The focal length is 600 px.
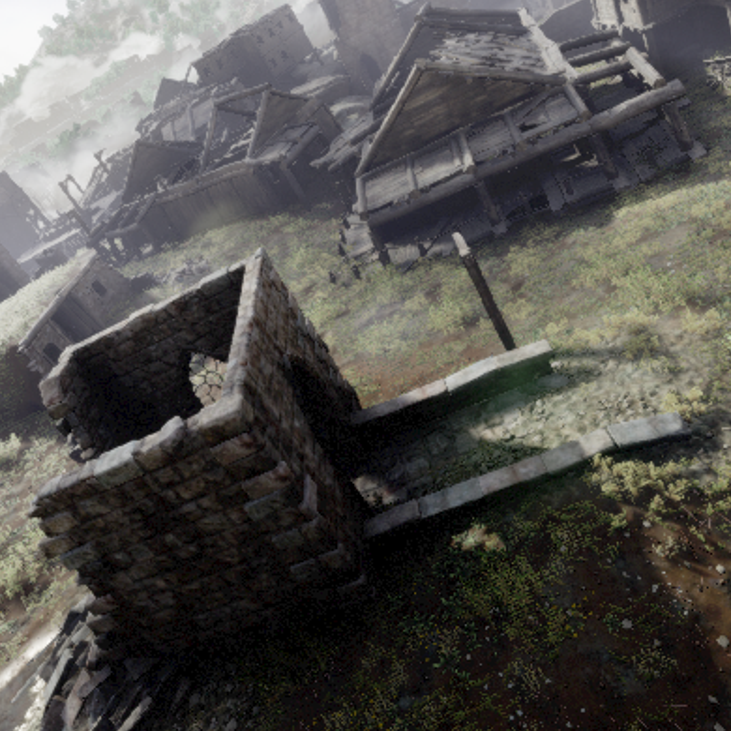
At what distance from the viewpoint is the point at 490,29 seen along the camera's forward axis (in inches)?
1136

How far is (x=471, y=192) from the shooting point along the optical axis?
24.6 m

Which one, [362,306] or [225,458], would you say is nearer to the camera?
[225,458]

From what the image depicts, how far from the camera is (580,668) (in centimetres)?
920

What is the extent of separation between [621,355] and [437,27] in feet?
74.5

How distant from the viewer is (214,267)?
30437 mm

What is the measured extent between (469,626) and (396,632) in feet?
4.54

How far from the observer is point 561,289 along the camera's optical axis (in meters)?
18.4

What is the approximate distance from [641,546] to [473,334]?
344 inches

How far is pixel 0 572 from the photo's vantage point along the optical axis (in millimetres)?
16660

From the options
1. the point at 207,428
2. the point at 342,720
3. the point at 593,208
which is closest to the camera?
the point at 207,428

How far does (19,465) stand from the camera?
68.7 feet

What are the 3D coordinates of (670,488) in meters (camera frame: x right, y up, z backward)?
(4.76, -1.82, -10.71)

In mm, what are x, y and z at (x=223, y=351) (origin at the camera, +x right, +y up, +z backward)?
(-3637, 419, -15005)

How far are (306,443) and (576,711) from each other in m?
5.42

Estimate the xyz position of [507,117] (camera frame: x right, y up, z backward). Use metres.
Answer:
(5.33, 9.55, -22.49)

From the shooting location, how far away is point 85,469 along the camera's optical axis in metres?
9.79

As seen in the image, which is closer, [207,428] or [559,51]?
[207,428]

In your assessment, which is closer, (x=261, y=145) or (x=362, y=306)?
(x=362, y=306)

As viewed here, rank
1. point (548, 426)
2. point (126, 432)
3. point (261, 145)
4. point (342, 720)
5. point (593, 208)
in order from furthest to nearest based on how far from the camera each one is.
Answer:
point (261, 145) > point (593, 208) > point (126, 432) > point (548, 426) > point (342, 720)

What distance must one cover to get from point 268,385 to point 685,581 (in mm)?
6812

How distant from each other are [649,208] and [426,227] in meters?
9.00

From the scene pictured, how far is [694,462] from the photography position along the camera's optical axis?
443 inches
